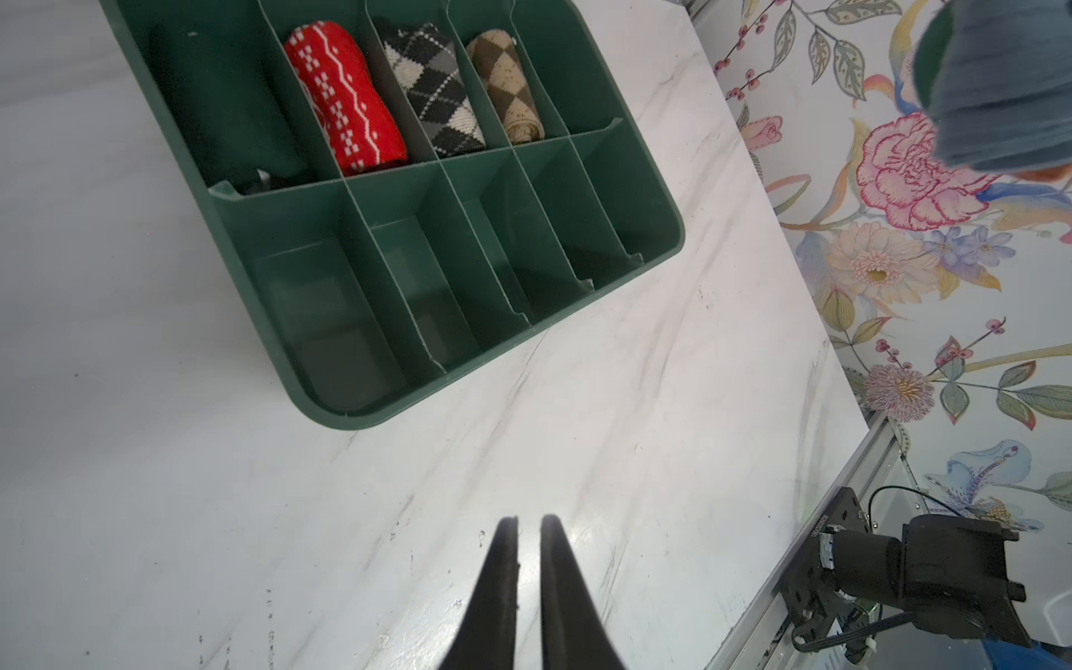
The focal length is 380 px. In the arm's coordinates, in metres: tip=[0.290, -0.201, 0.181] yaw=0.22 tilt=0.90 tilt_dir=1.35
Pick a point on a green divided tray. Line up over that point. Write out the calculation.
Green divided tray: pixel (392, 301)
Going straight down, the gripper lands at: (396, 495)
Gap right in the picture ≈ -0.022 m
Gap up in the picture ≈ 0.100 m
Picture right, in the arm's axes = (cos(yaw), sin(yaw)) = (cos(0.22), sin(0.22)) = (0.976, 0.218)
Picture up, in the arm's axes = (-sin(yaw), cos(yaw)) = (-0.218, 0.976)
Move = gap right × picture right + gap up × picture up = -0.022 × (0.976, 0.218) + 0.100 × (-0.218, 0.976) = (-0.043, 0.093) m
Goal = tip + move = (0.290, -0.201) + (-0.043, 0.093) = (0.247, -0.108) m
Length of the move = √((-0.043)² + 0.093²) = 0.102 m
Lined up before moving (within 0.02 m)? 0.102 ≥ 0.02, so no
